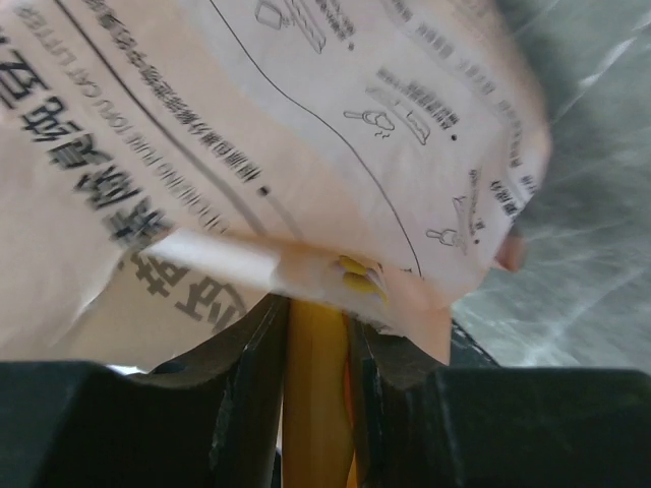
What's the distance to the spot at (570, 398) from the camera position? 1.2 inches
Would you say the spot at (390, 450) is behind the spot at (363, 327), depth-wise, from the camera's view? Reply YES or NO. NO
How much is the distance from the yellow scoop seen at (317, 398) to the spot at (390, 450)? 2.5 inches
Any idea how far the spot at (633, 456) is from the spot at (363, 327)? 2.8 inches
does the yellow scoop seen at (317, 398) sit further than 2.7 inches away from the lens
Reply YES or NO. YES
The spot at (615, 87) — depth? 6.7 inches
Report the depth value at the spot at (633, 456). 1.1 inches
Which one's further back, the spot at (622, 359) or the spot at (321, 438)? The spot at (622, 359)
